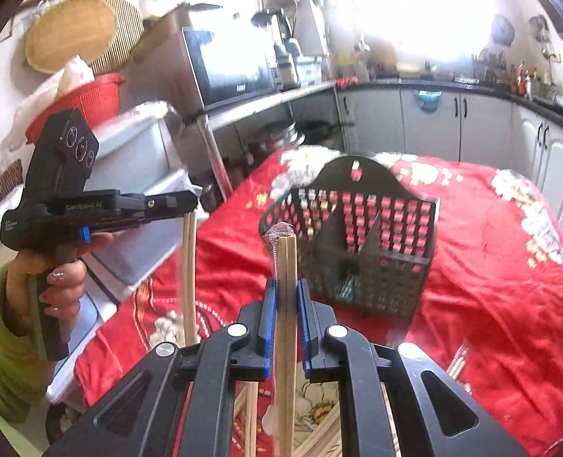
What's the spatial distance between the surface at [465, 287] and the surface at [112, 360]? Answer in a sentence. I'd say 20.0 in.
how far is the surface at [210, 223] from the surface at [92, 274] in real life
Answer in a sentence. The distance is about 12.3 in.
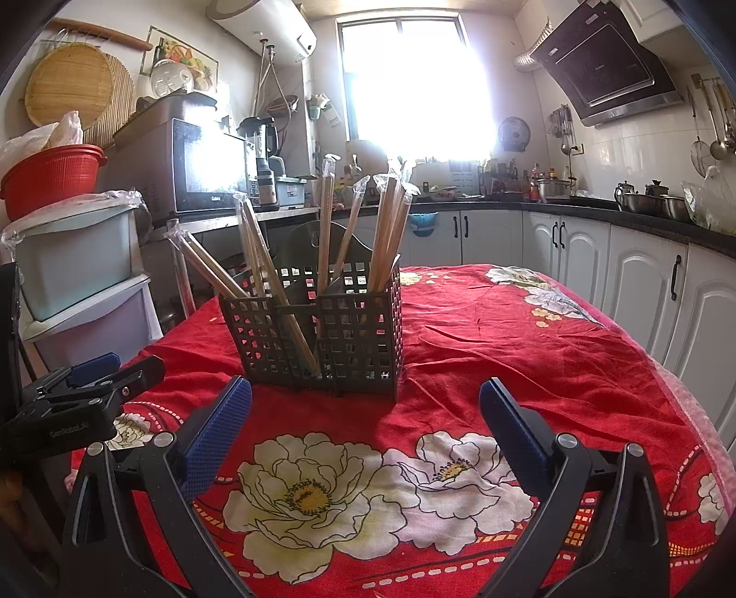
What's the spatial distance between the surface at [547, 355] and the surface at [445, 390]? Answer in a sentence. I'd say 4.7 in.
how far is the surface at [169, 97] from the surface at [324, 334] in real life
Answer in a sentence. The distance is about 30.4 in.
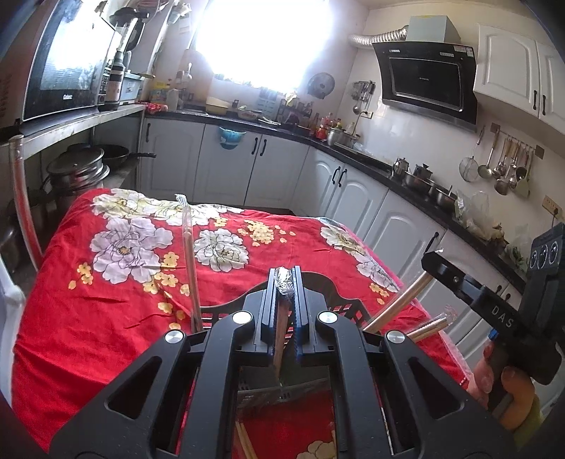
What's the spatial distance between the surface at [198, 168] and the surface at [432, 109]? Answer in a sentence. I'd say 68.1 in.
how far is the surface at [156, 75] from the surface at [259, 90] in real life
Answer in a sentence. The distance is about 37.4 in.
